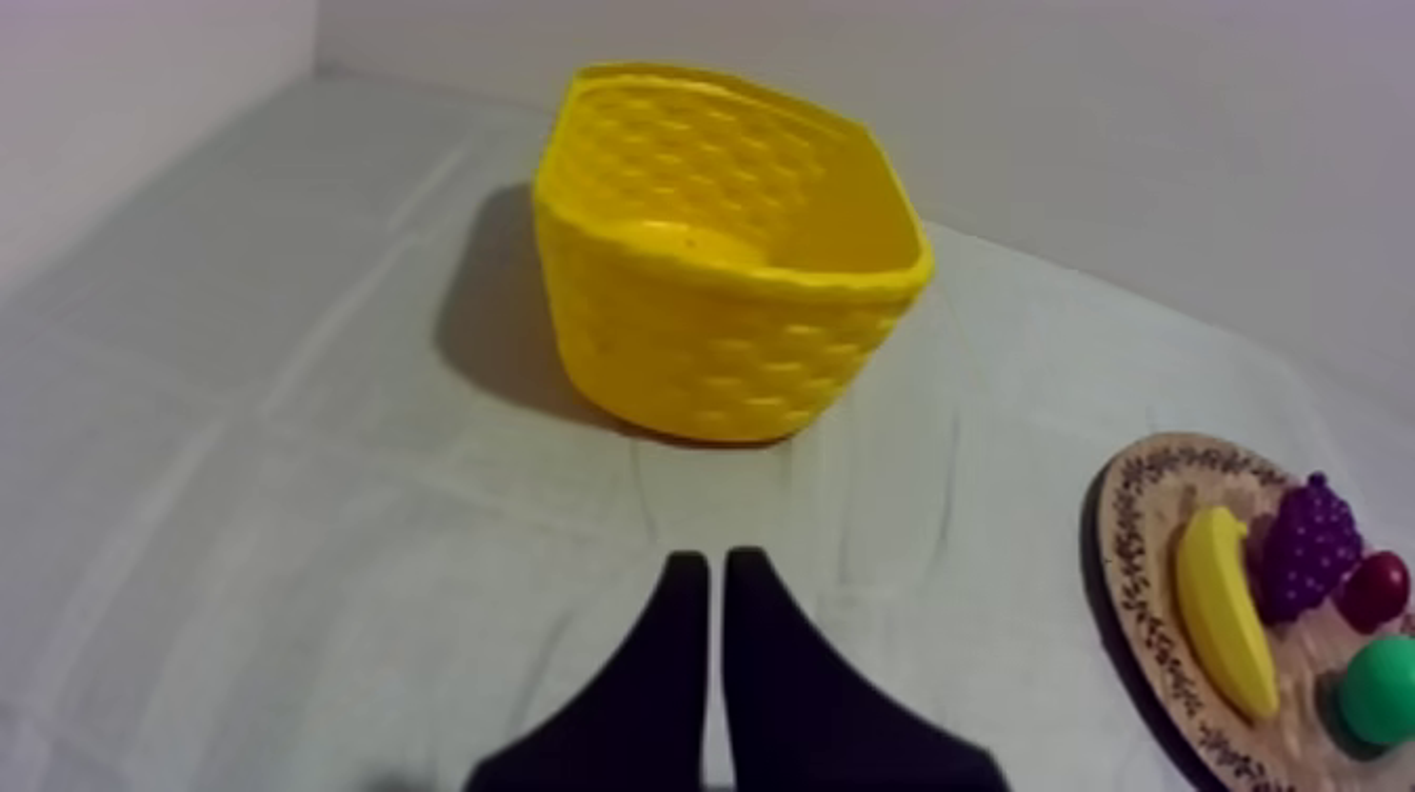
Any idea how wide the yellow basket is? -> roughly 16.9cm
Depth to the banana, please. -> roughly 34.8cm
